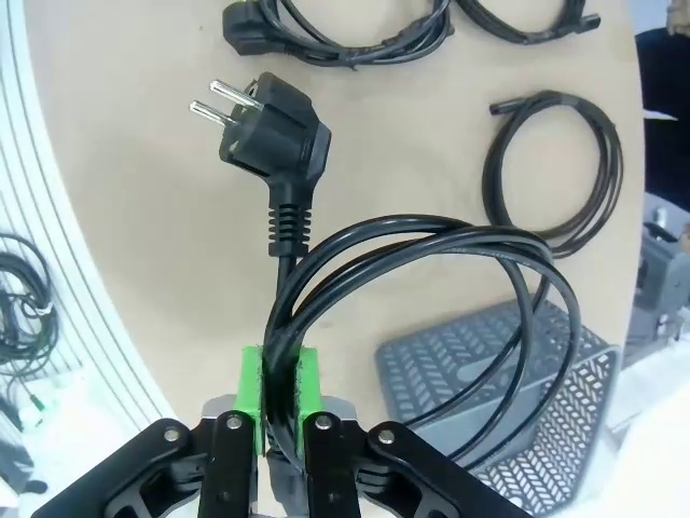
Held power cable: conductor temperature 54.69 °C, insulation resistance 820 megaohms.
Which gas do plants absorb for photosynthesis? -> Carbon dioxide
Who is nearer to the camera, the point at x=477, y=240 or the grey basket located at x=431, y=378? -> The point at x=477, y=240
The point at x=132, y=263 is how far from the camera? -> 12.3 inches
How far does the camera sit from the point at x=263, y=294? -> 13.6 inches
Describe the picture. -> A gripper with green fingertips holds a coiled black power cable above a light-coloured table, with more black cables and a grey perforated basket nearby.
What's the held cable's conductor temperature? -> 54.69 °C
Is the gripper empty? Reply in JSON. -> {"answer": "no"}
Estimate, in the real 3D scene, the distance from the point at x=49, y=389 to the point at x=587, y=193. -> 32.5 inches
